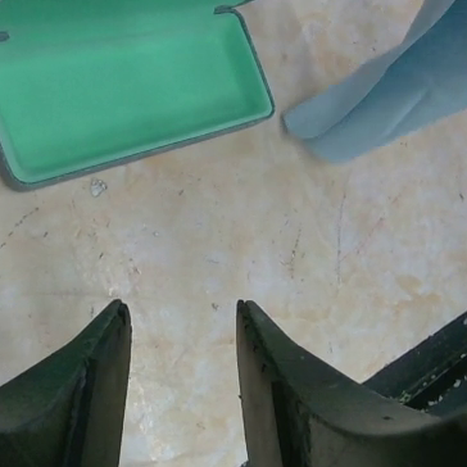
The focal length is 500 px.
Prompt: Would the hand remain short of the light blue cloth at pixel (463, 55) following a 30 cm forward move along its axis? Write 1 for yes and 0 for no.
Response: 0

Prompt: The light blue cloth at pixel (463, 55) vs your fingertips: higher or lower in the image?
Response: Higher.

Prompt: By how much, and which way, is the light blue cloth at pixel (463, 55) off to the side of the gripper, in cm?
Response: 13.6 cm to the right.

